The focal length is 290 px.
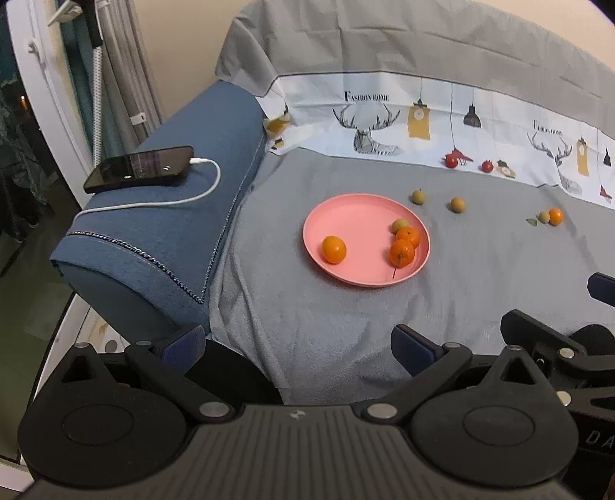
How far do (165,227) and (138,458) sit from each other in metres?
0.300

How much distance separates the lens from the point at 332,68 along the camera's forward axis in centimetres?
62.7

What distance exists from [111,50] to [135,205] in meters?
0.633

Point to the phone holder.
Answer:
[92, 34]

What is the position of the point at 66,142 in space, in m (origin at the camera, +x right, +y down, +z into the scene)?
(-0.862, -0.425, 0.724)

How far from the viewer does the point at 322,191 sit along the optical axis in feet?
1.793

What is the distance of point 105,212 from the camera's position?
11.24 inches

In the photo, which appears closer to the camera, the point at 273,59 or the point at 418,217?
the point at 418,217

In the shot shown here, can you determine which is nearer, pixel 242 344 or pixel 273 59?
pixel 242 344

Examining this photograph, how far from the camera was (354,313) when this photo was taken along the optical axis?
36.8cm

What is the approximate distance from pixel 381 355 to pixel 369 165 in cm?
43.5

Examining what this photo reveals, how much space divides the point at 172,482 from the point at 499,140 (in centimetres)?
91.9

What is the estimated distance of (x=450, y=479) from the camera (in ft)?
0.116

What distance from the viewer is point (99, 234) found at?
26.1cm

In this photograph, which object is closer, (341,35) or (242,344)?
(242,344)

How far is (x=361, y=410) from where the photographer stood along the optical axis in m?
0.060

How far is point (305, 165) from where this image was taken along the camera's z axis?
599mm

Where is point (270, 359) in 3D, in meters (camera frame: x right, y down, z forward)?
(-0.035, 0.121, 0.325)
